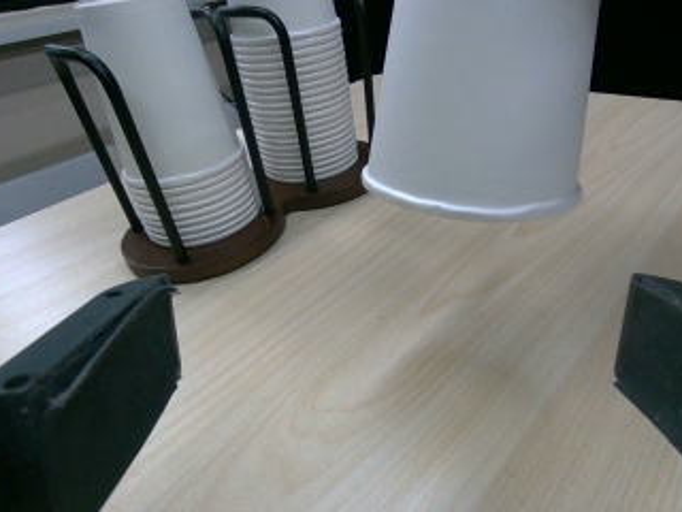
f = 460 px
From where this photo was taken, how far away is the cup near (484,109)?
The cup near (484,109) lies at roughly 12.9 cm from the camera.
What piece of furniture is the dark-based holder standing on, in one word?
Table
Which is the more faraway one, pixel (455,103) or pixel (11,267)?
Of pixel (455,103) and pixel (11,267), the one sitting further away is pixel (11,267).
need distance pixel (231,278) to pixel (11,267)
The distance of pixel (231,278) from pixel (11,267) is about 16.6 cm.
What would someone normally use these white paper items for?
Holding drinks
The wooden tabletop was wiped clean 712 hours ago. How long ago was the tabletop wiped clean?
712 hours ago
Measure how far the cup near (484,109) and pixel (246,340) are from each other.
The distance separating the cup near (484,109) and pixel (246,340) is roughly 15.5 cm.
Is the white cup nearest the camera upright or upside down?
It is upside down.
